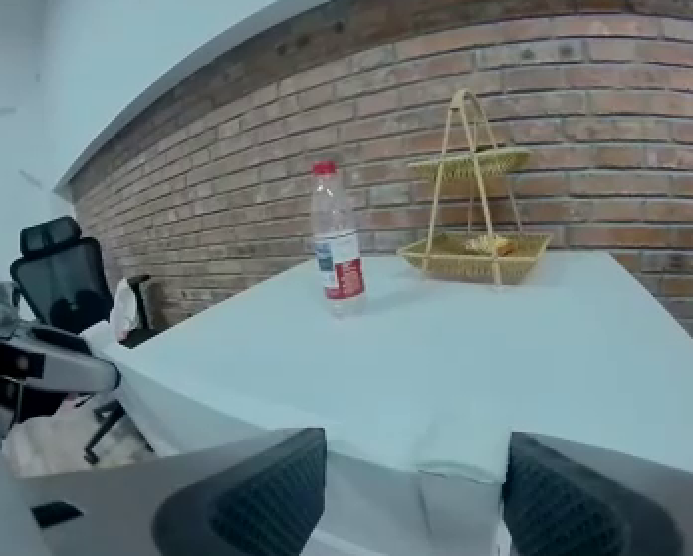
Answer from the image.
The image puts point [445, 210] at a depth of 68.7 centimetres.
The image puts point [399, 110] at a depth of 66.7 centimetres.
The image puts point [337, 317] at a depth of 45.6 centimetres.
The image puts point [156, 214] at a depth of 132.1 centimetres.
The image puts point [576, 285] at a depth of 38.5 centimetres.
